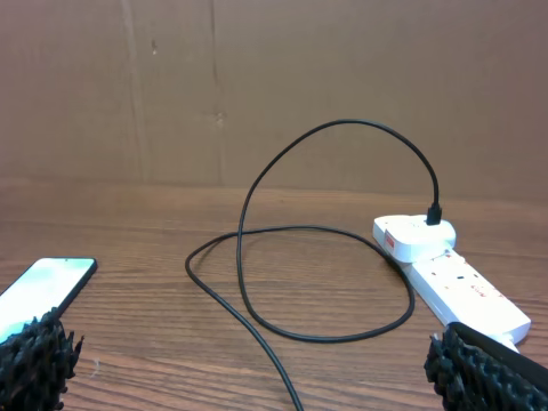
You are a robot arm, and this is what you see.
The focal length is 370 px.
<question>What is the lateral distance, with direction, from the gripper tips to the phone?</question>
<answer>Just about 23.0 cm to the left.</answer>
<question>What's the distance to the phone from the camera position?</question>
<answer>It's roughly 39.8 cm from the lens.</answer>
